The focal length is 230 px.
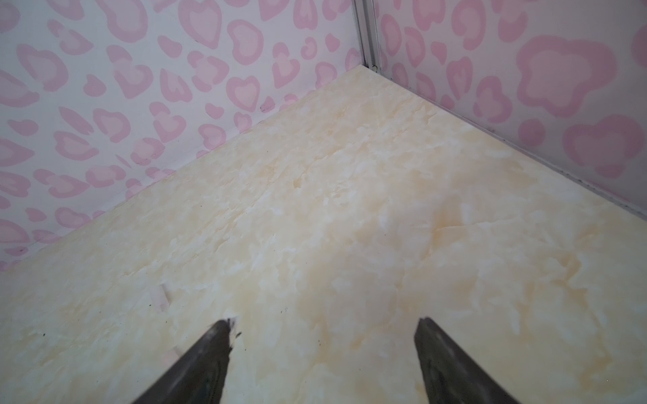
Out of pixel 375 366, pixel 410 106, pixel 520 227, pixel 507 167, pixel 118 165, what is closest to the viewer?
pixel 375 366

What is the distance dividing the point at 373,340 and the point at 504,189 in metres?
0.196

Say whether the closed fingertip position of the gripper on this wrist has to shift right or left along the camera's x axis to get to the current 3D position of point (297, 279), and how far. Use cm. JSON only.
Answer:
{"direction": "left", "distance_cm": 2.7}

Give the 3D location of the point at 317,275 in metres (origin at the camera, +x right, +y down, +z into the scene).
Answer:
(-0.005, 0.075, 0.249)

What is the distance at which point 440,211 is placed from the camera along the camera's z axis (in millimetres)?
245

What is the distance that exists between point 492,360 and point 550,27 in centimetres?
30.5

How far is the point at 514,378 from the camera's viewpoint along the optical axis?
0.509 ft

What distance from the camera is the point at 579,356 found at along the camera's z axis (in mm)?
151

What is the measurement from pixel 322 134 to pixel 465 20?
0.811 feet

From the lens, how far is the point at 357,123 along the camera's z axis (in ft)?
1.281

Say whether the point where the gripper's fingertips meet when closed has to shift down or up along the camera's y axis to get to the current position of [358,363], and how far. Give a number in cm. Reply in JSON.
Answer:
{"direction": "down", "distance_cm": 7.6}

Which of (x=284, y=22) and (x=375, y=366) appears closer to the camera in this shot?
(x=375, y=366)

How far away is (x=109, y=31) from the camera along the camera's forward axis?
1.260 ft

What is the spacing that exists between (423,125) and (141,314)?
0.462 meters

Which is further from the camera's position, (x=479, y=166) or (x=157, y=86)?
(x=157, y=86)

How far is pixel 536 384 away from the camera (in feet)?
0.493

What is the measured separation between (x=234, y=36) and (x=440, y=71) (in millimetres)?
392

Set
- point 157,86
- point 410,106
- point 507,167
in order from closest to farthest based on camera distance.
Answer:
point 507,167, point 410,106, point 157,86

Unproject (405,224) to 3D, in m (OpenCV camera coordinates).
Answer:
(0.093, 0.022, 0.250)

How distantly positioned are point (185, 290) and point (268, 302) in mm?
131

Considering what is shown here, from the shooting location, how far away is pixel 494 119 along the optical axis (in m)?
0.338

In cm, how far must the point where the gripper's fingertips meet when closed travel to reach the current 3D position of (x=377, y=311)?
13.3

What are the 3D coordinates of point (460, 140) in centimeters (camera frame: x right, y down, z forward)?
(17.9, -7.5, 29.2)

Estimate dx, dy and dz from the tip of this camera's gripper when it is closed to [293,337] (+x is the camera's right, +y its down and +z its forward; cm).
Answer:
(-2.6, 7.2, 12.6)

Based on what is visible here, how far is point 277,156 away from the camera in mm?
414

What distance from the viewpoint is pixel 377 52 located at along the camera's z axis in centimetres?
52.3

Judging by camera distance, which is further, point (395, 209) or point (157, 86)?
point (157, 86)
